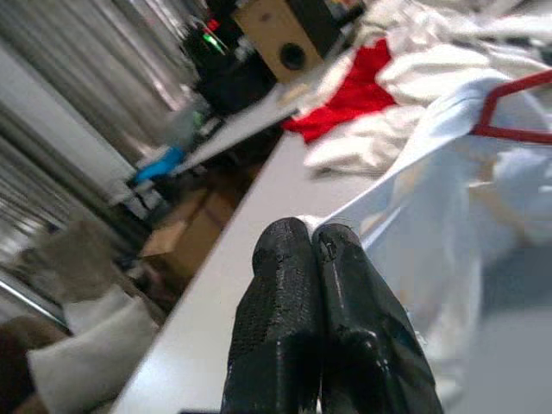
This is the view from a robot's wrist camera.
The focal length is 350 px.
- Please report the distance between the lens and the spot at pixel [400, 126].
a) 15 cm b) 29 cm c) 103 cm d) 54 cm
- d
- I'd like to know the distance between the spot at pixel [323, 263] and the spot at pixel [422, 74].
a) 132 cm b) 61 cm c) 283 cm d) 608 cm
- b
- need distance the spot at pixel [400, 126] to the spot at pixel [337, 130]
a) 49 cm b) 27 cm c) 15 cm d) 8 cm
- b
